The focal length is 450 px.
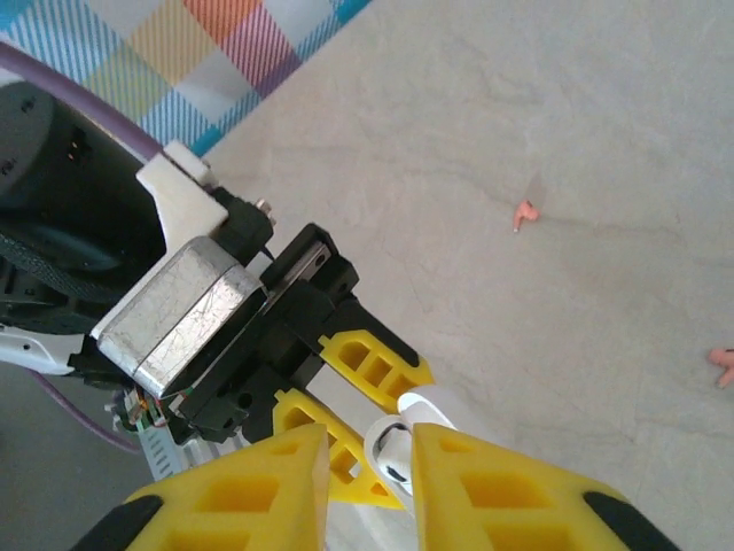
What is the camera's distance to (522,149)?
1.594 ft

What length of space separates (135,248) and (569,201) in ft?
1.318

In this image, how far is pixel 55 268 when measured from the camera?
0.184 meters

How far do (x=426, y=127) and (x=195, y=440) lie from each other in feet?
1.500

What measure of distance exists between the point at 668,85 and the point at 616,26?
0.098 metres

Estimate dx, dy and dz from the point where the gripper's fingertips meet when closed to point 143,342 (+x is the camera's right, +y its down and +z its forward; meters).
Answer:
(-0.057, -0.018, 0.022)

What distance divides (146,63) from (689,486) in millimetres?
747

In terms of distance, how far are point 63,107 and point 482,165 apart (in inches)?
16.57

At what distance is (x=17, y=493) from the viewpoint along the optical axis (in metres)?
0.518

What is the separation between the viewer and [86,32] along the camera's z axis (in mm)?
541

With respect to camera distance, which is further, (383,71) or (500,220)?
(383,71)

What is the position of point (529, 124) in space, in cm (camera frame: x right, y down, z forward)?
(18.4, -16.8, 49.3)

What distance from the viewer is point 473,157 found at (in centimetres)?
50.5

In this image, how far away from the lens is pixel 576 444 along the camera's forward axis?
376 millimetres

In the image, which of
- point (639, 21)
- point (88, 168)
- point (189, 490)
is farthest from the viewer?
point (639, 21)

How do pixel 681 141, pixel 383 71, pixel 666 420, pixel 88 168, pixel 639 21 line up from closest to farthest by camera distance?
pixel 88 168 < pixel 666 420 < pixel 681 141 < pixel 639 21 < pixel 383 71

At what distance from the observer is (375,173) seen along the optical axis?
54.9 cm

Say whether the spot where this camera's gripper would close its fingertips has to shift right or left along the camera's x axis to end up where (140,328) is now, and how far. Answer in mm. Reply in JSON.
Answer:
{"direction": "left", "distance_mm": 59}

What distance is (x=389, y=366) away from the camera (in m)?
0.174

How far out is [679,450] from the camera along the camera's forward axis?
13.73 inches

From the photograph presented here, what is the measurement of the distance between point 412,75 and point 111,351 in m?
0.559

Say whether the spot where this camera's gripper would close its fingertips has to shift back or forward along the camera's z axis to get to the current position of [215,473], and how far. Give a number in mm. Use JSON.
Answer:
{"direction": "back", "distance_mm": 23}

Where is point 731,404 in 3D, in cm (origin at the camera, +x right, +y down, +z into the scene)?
(28.7, 9.9, 34.6)

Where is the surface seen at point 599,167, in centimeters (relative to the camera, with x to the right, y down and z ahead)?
(23.8, -11.0, 44.7)

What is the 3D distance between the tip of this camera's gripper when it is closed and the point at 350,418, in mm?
380

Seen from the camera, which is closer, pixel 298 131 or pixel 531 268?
pixel 531 268

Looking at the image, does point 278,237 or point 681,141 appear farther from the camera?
point 278,237
